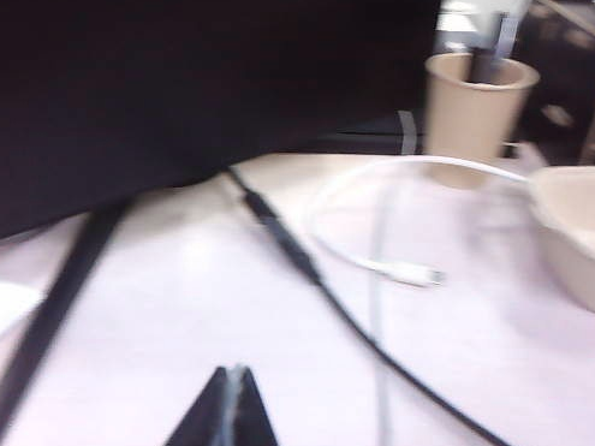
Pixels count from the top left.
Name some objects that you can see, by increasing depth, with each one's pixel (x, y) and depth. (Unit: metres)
white usb cable: [415, 274], 0.340 m
beige plastic container: [468, 120], 0.411 m

